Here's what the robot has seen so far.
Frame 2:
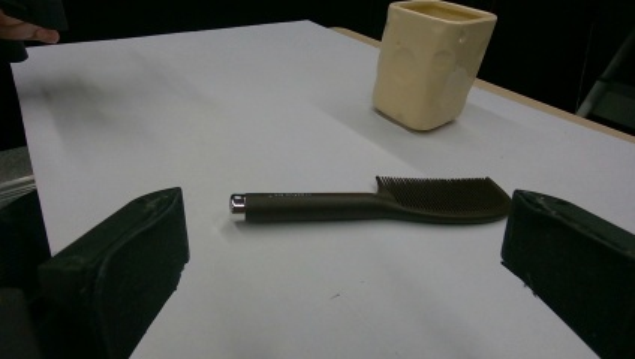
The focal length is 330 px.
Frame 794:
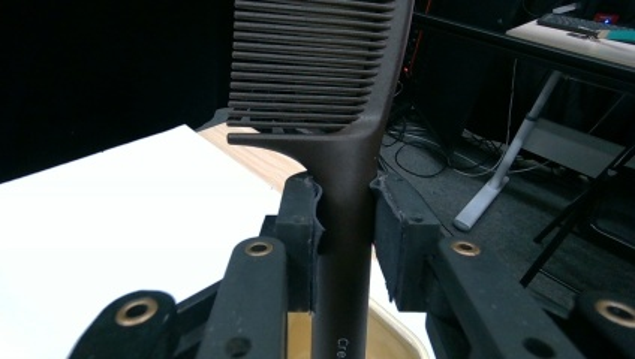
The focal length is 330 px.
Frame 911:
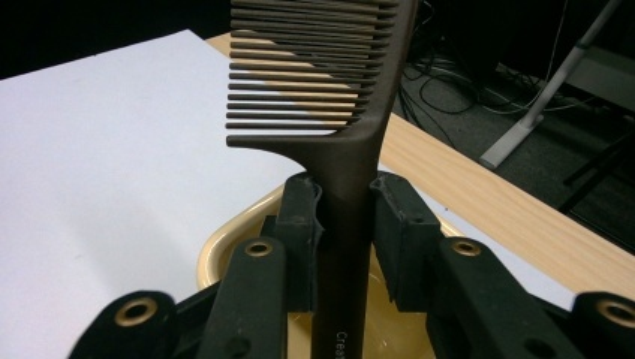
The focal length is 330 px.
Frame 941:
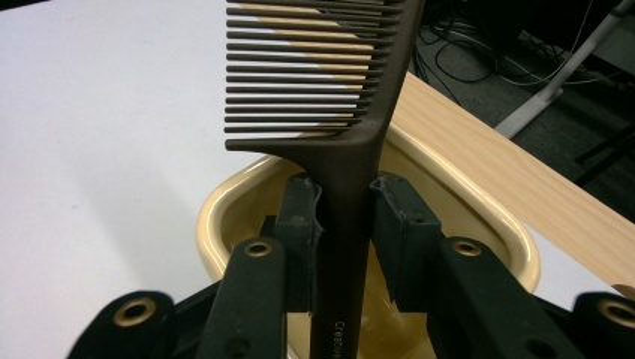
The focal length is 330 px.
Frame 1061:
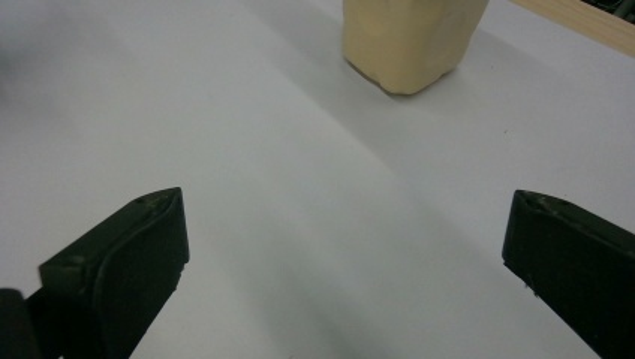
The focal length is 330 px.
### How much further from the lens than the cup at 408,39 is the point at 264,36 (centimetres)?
approximately 9.5 cm

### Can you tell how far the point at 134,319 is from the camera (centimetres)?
approximately 6.3 cm

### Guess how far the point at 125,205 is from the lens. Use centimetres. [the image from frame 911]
approximately 24.6 cm

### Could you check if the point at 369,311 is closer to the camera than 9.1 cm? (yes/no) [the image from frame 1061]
no

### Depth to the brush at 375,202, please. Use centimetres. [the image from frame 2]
approximately 22.9 cm

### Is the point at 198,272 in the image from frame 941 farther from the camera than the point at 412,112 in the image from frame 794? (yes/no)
no

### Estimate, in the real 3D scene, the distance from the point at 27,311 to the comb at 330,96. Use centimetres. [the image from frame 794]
approximately 31.4 cm

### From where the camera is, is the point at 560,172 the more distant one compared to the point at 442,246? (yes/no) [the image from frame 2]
yes

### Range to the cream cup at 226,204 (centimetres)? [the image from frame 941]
approximately 9.7 cm

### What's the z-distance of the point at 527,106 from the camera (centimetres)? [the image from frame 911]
approximately 153.2 cm

